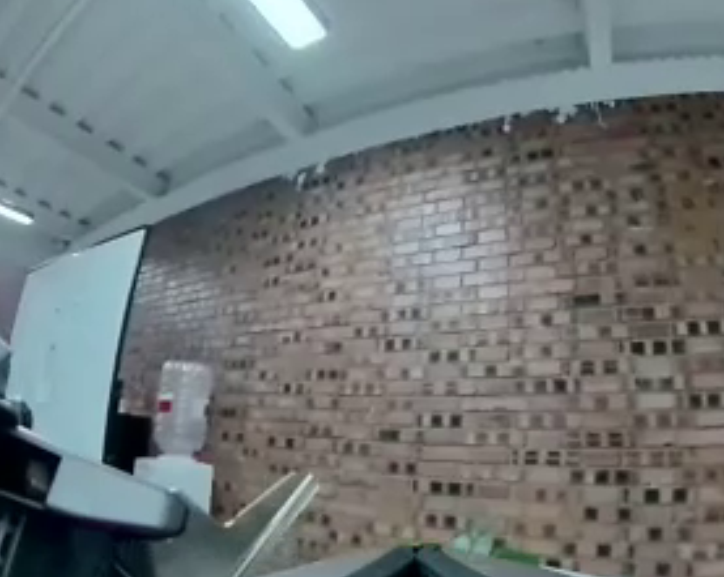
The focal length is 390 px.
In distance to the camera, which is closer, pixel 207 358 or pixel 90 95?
pixel 207 358

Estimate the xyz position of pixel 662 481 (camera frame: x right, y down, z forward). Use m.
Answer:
(0.982, 0.618, 0.967)

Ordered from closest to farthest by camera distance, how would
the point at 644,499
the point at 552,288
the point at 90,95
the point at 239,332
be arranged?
1. the point at 644,499
2. the point at 552,288
3. the point at 239,332
4. the point at 90,95

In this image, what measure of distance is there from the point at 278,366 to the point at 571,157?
1.683 metres

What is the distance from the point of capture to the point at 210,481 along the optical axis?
175.4cm

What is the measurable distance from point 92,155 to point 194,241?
1.270m

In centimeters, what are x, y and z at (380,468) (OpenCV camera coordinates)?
(6.2, 72.6, 148.4)

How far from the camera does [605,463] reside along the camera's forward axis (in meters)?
1.084

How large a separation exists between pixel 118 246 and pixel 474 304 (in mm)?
1479

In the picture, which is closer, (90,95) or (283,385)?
(283,385)

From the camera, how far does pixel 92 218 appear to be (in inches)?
158.16

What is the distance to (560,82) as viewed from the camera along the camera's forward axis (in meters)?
1.745

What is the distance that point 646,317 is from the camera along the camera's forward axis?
3.894 feet

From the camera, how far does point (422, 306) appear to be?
165.7 centimetres

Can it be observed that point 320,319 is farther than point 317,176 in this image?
No

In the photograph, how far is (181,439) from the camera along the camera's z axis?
70.60 inches

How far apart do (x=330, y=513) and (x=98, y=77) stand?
298.4cm

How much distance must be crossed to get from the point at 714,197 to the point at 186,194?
3271 millimetres

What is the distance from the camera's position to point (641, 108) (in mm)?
1488

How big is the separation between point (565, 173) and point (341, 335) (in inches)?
48.62

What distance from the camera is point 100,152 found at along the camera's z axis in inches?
115.79

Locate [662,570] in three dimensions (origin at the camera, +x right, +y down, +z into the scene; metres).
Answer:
(0.970, 0.906, 0.856)

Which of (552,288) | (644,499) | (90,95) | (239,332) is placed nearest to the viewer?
(644,499)
